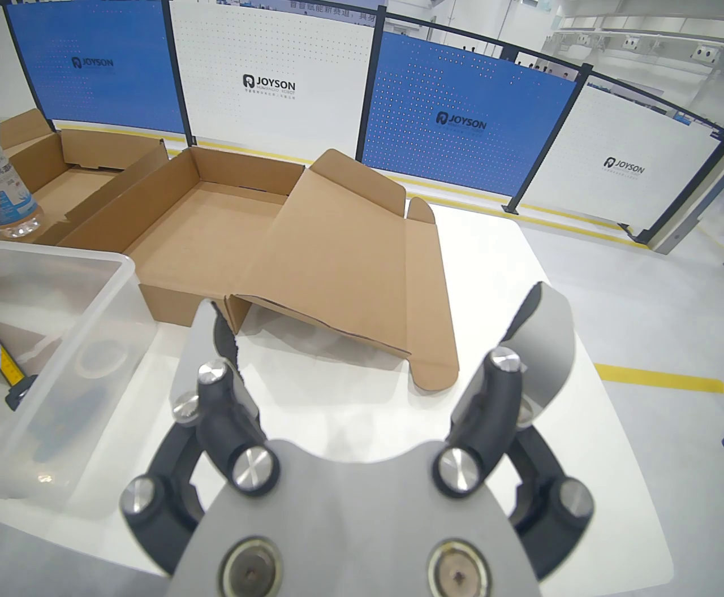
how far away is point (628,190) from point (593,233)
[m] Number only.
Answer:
0.47
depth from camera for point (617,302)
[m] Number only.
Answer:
1.77
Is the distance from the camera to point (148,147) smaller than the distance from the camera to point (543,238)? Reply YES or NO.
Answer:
YES.
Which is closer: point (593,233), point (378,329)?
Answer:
point (378,329)
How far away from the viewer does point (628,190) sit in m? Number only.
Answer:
2.27
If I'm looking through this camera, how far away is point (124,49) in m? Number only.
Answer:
1.86
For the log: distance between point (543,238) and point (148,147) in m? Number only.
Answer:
2.57
